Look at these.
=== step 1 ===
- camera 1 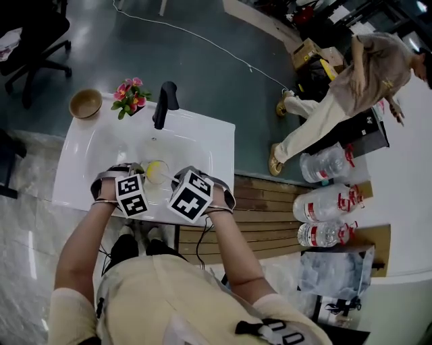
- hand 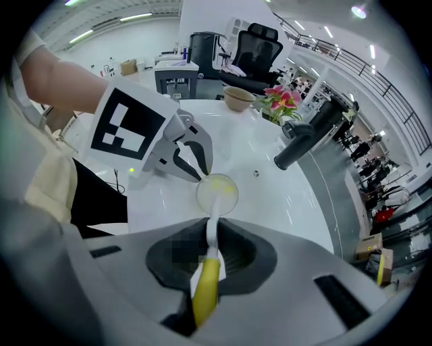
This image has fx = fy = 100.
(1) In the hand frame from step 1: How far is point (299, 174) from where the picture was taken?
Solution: That's 9.0 inches.
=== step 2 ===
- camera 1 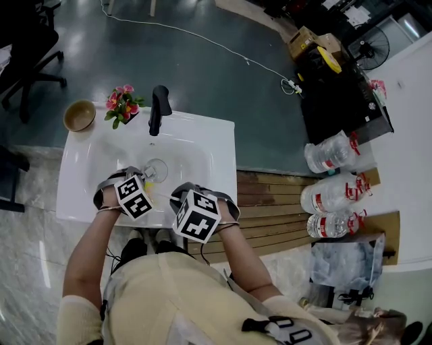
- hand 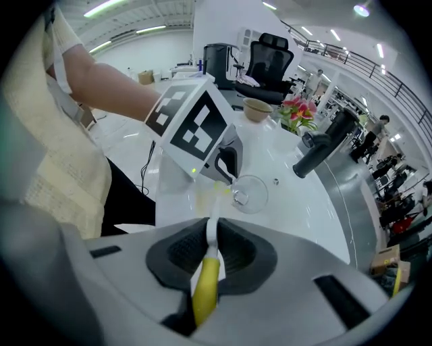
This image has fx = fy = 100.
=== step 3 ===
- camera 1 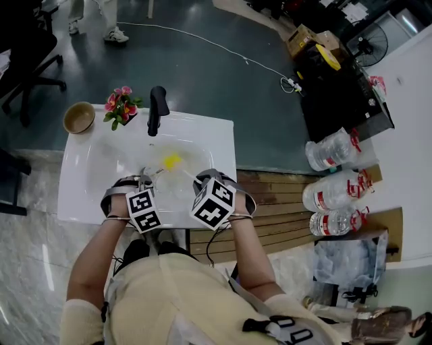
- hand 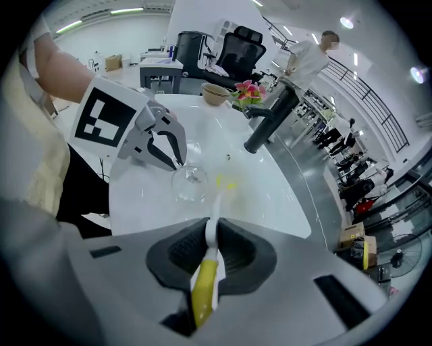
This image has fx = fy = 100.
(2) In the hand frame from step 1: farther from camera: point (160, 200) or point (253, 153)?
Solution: Point (253, 153) is further.
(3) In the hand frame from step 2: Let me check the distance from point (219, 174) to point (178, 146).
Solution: I'd say 4.8 inches.
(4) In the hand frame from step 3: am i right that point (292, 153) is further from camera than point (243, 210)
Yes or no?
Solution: Yes
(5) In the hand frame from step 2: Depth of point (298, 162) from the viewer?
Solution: I'd say 8.8 inches.
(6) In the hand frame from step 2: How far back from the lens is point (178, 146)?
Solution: The depth is 3.2 inches.
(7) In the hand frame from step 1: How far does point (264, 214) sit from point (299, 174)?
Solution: About 6.0 inches apart.
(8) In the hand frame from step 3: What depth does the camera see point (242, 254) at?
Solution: Looks like 2.5 inches.
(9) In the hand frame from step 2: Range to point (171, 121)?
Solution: It's about 2.7 inches away.
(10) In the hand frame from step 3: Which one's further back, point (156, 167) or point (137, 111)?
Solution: Point (156, 167).
